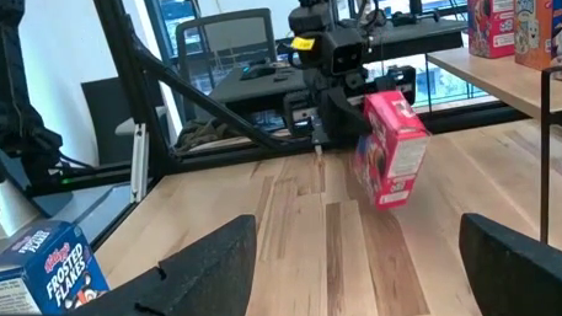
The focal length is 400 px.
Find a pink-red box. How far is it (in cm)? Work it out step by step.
Pixel: (389, 150)
Edges: (380, 209), (401, 94)
Size in the image = sqrt((401 - 380)^2 + (209 - 94)^2) = 117 px
True size: about 13.4 cm
Depth = focal length * true size / size in the image = 400 * 13.4 / 117 = 45.8 cm
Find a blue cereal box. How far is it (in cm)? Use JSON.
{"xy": [42, 278], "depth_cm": 28.7}
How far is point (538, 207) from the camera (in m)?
0.460
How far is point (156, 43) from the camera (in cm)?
355.8
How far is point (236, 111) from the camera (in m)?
1.117
